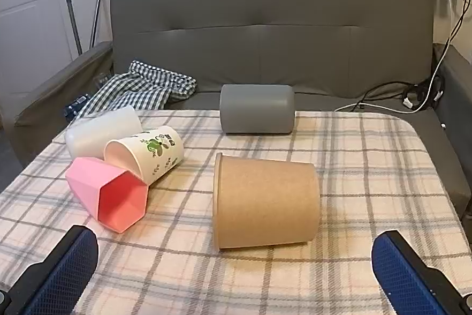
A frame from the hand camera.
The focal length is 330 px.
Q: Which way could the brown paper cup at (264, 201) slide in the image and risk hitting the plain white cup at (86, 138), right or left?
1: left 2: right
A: 1: left
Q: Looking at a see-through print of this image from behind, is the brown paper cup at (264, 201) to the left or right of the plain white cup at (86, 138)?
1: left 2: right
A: 1: left
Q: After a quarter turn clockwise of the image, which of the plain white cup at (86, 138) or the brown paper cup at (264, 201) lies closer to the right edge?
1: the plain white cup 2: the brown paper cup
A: 1: the plain white cup
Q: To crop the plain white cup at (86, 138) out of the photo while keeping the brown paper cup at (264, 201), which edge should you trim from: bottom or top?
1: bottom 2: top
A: 2: top
